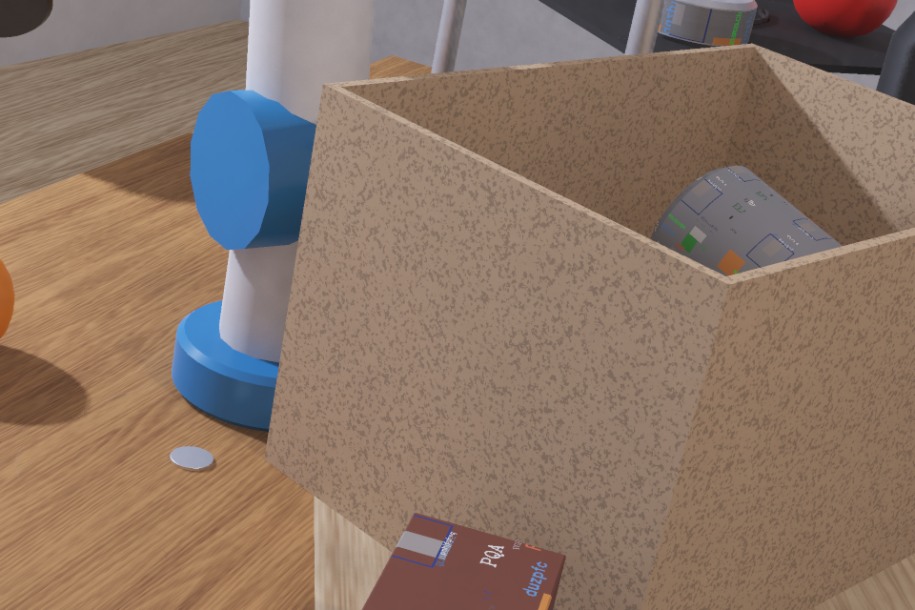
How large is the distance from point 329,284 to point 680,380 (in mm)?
226

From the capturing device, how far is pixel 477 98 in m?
0.923

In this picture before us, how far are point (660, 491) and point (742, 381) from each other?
6.0cm

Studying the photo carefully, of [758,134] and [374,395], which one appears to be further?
[758,134]

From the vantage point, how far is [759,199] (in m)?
0.897

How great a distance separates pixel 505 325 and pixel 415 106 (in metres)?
0.165

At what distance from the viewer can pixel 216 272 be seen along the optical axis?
3.787ft

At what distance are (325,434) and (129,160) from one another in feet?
1.670

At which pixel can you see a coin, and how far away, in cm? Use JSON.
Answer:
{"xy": [192, 458], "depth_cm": 91.2}

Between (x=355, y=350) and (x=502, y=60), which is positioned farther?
(x=502, y=60)

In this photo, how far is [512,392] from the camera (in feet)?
2.577

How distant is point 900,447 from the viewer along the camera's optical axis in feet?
2.912

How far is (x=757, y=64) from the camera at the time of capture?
1101mm

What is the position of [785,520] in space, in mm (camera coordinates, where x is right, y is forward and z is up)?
(162, 822, -107)

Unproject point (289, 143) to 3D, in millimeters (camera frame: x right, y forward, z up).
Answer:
(-91, 898, 87)

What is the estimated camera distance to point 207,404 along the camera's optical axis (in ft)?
3.142

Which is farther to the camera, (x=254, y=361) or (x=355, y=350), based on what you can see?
(x=254, y=361)

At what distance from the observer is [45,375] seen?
97.3cm
